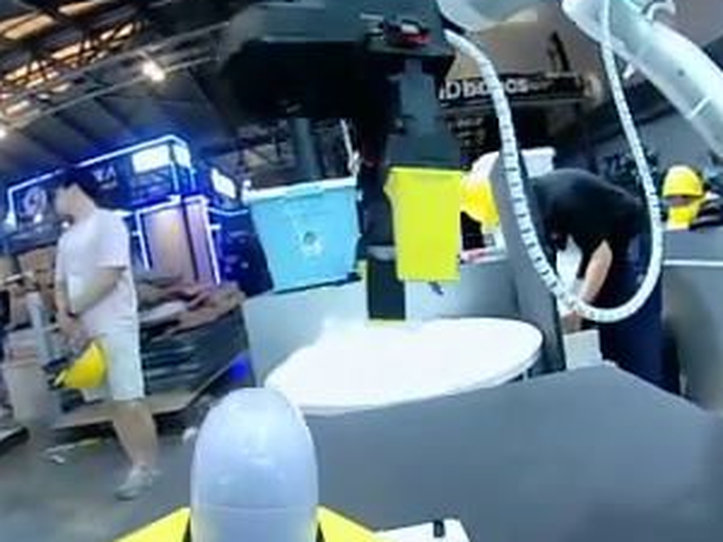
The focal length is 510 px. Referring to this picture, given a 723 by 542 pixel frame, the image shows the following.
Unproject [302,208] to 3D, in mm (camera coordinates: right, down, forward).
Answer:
(-181, -196, 1574)

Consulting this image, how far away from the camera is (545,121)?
6.138 metres

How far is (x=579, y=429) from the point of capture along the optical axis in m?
0.525

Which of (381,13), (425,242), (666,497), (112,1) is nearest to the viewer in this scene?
(425,242)

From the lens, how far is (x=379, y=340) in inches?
51.48

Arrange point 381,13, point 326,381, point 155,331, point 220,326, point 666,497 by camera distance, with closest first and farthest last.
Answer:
point 381,13 < point 666,497 < point 326,381 < point 155,331 < point 220,326

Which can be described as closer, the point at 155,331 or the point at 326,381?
the point at 326,381

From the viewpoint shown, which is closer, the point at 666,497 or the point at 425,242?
the point at 425,242

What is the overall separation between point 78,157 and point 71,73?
1.098m

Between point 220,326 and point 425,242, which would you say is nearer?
point 425,242

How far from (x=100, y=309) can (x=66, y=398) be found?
1.447m

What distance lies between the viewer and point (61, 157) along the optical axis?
17.815 ft

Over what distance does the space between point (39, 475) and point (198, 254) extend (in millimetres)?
3267

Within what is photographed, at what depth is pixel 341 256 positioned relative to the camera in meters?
1.578

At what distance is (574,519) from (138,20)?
6415mm

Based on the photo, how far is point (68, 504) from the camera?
1.882 metres

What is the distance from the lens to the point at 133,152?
5284 mm

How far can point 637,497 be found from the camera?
0.357 m

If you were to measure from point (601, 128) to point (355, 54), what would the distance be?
622.1 cm

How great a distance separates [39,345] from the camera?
9.602 ft

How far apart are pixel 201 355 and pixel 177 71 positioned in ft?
14.110

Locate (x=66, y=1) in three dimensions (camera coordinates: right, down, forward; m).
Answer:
(-3.235, -3.338, 4.640)

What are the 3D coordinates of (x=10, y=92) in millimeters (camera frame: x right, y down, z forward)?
(-4130, -2359, 4876)
